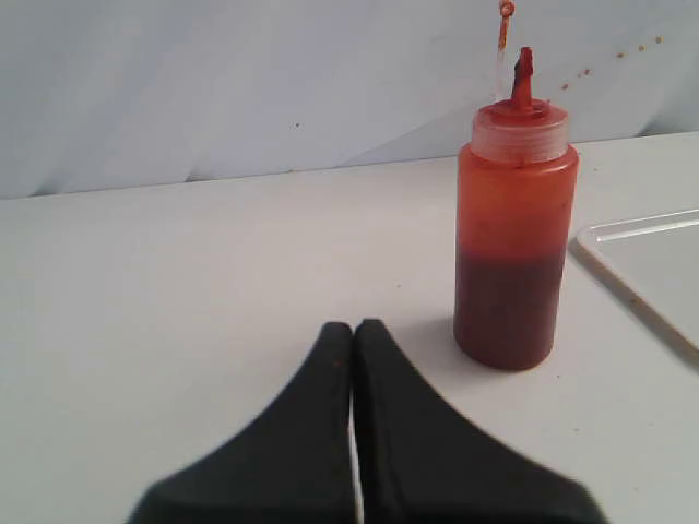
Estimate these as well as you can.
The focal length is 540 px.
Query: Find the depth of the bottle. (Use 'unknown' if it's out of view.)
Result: around 31.4 centimetres
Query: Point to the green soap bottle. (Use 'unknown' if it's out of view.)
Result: unknown
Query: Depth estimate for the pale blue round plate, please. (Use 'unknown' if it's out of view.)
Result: unknown
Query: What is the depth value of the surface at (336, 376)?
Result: around 9.6 centimetres
